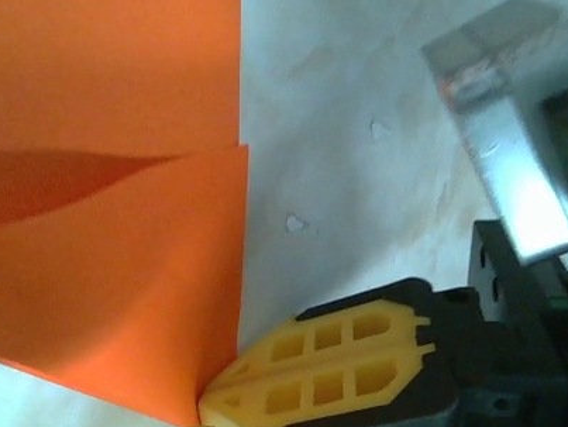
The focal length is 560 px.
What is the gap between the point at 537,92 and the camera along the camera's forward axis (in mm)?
91

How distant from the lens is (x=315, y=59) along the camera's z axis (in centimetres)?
16.1

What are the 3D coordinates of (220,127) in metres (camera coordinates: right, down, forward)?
(-0.015, -0.020, 0.134)

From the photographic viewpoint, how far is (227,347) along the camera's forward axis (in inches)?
6.07

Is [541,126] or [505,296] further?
[505,296]

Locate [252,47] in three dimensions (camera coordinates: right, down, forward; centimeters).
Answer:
(-0.8, -4.1, 14.0)

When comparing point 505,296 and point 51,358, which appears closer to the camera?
point 51,358

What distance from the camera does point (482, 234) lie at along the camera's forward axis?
163 mm

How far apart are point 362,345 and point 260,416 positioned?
30 millimetres

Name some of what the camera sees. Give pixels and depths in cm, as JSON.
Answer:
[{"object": "paper", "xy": [27, 123], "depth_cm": 9.6}]

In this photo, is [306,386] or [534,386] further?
[306,386]

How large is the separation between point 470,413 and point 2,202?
101 mm

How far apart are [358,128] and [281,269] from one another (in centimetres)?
5.5

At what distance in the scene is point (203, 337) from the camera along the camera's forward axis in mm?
143

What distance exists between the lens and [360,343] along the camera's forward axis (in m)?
0.138

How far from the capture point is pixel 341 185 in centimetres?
18.7

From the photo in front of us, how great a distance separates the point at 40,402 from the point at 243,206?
0.068m

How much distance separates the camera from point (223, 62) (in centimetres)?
13.0
